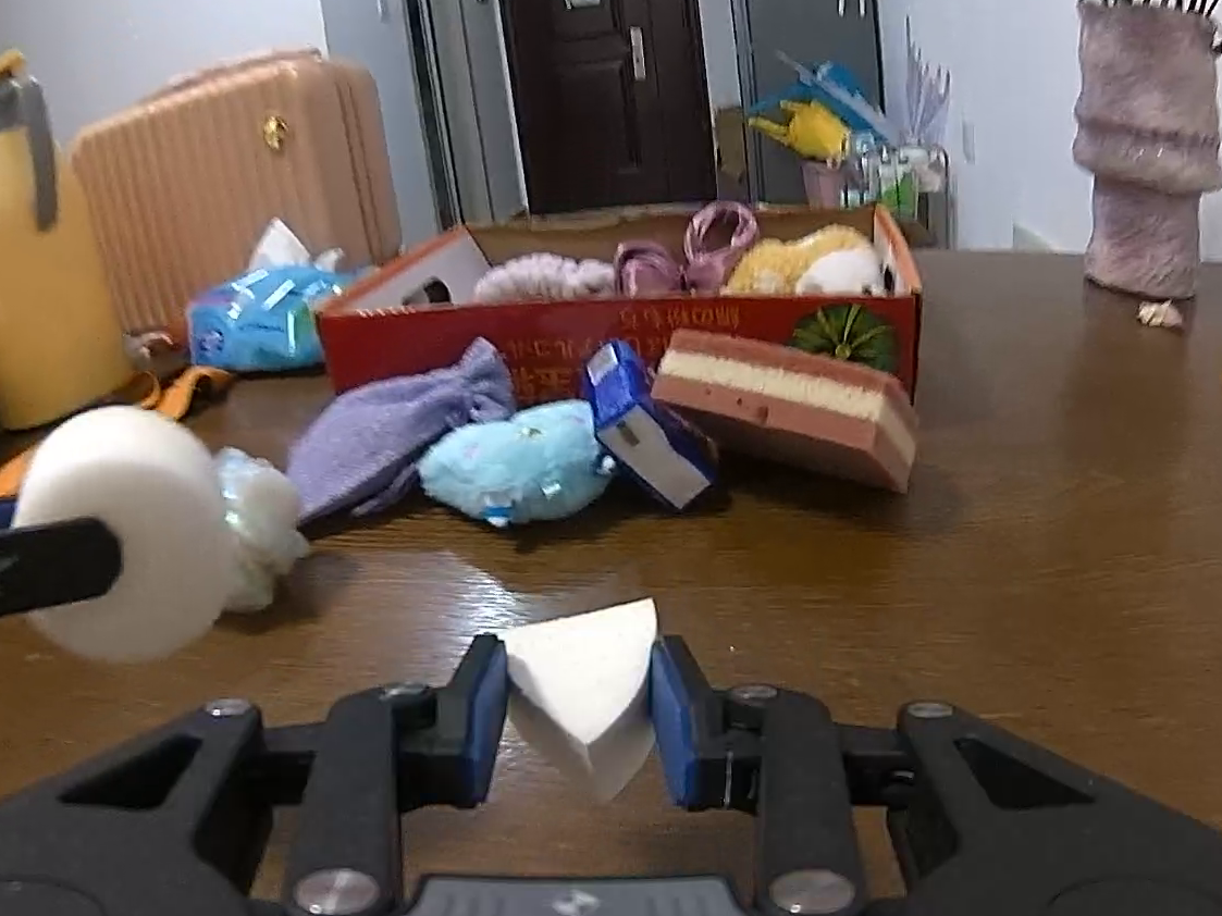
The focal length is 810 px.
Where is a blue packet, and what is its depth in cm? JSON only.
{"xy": [649, 436], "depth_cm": 31.7}
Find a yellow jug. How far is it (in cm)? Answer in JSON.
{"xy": [12, 246], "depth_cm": 50.1}
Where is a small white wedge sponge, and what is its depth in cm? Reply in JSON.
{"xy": [583, 692], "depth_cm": 12.9}
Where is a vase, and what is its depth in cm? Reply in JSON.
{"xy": [1144, 159], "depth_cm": 46.7}
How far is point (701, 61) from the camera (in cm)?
421.0
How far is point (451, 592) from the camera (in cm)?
30.9
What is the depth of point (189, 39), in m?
2.51
